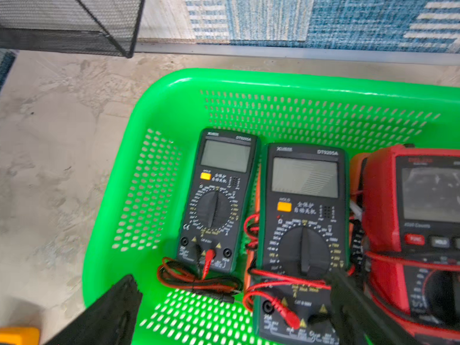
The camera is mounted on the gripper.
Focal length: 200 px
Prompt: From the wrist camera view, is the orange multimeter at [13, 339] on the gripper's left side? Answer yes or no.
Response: yes

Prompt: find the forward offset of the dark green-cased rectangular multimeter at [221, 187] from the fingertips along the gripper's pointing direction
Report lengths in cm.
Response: 15.9 cm

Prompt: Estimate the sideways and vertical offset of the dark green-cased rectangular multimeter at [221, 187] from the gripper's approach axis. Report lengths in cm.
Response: 1.6 cm left; 4.0 cm down

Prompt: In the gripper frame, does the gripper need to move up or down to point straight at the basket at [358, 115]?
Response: up

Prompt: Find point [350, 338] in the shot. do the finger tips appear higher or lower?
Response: higher

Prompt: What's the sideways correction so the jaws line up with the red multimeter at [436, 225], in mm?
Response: 149 mm right

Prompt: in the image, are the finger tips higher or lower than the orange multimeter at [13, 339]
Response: higher

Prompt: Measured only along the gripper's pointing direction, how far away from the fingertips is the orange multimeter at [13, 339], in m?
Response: 0.075 m

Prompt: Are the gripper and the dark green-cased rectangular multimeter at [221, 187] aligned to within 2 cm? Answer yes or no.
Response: no

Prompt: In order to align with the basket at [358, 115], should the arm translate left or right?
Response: right

